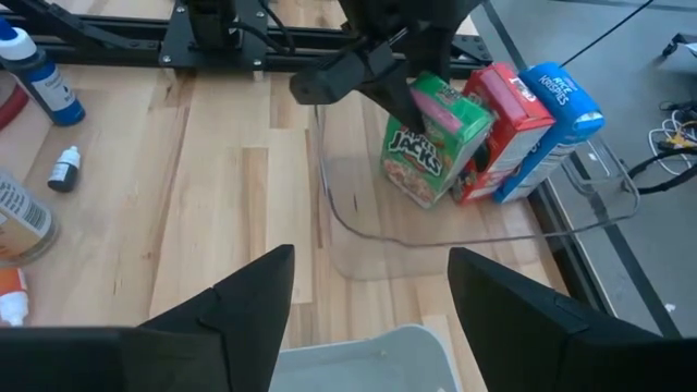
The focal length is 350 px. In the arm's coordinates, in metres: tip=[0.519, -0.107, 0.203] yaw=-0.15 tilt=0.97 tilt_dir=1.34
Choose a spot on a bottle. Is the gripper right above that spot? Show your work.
Bottle: at (25, 60)
Going straight down, the gripper lands at: (328, 369)
Error right in the picture: about -0.288 m
Error up in the picture: about 0.234 m
Picture right, in the arm's axes = (cos(yaw), sin(yaw)) = (cos(-0.15), sin(-0.15)) = (0.989, -0.149)
Picture up, in the arm's axes = (-sin(yaw), cos(yaw)) = (0.149, 0.989)
Move = error right * picture right + error up * picture up = -0.288 * (0.989, -0.149) + 0.234 * (0.149, 0.989) = (-0.250, 0.274) m
Target = tip + move = (0.519, -0.107) + (-0.250, 0.274) = (0.269, 0.167) m
Length of the move = sqrt((-0.250)^2 + 0.274^2) = 0.371 m
Lined up (within 0.02 m)? 0.371 >= 0.02, so no
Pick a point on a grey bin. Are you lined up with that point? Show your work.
Grey bin: at (398, 360)
Going straight down, the gripper lands at: (328, 369)
Error right in the picture: about 0.052 m
Error up in the picture: about 0.005 m
Picture right, in the arm's axes = (cos(yaw), sin(yaw)) = (cos(-0.15), sin(-0.15)) = (0.989, -0.149)
Picture up, in the arm's axes = (-sin(yaw), cos(yaw)) = (0.149, 0.989)
Move = error right * picture right + error up * picture up = 0.052 * (0.989, -0.149) + 0.005 * (0.149, 0.989) = (0.052, -0.003) m
Target = tip + move = (0.519, -0.107) + (0.052, -0.003) = (0.571, -0.110) m
Length of the move = sqrt(0.052^2 + (-0.003)^2) = 0.052 m
Lined up (within 0.02 m)? 0.052 >= 0.02, so no
